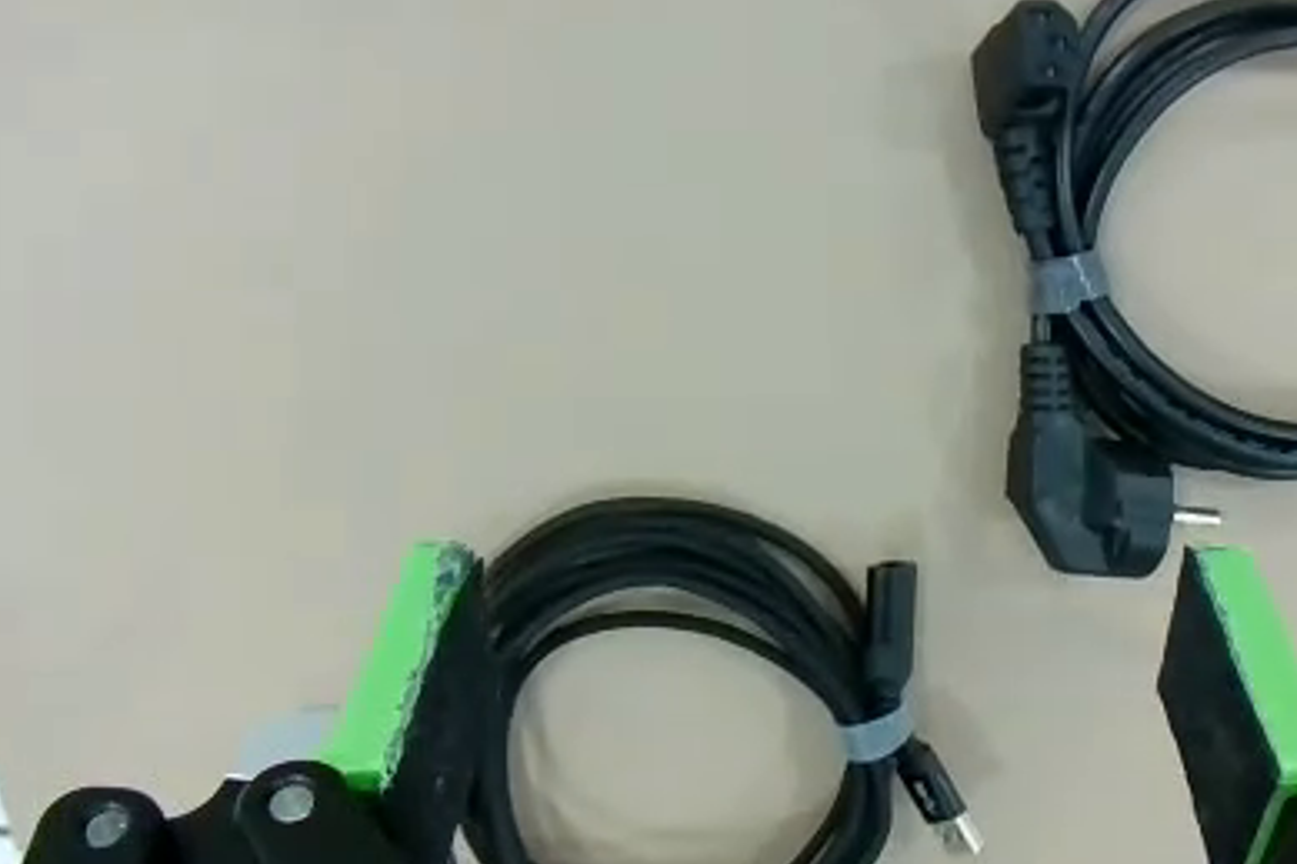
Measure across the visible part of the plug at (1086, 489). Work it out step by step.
Real span ~ 5.4 cm
Opposite edges: (1017, 414), (1157, 566)
Apparent span = sqrt((1157 - 1017)**2 + (566 - 414)**2) = 207 px
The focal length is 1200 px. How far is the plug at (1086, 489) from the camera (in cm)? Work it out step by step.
Distance = focal length * real span / apparent span = 1200 * 5.4 / 207 = 31.3 cm
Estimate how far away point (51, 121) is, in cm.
30.2
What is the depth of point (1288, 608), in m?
0.328
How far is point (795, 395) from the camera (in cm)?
31.7
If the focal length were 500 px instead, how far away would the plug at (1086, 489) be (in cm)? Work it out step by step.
Distance = focal length * real span / apparent span = 500 * 5.4 / 207 = 13.0 cm
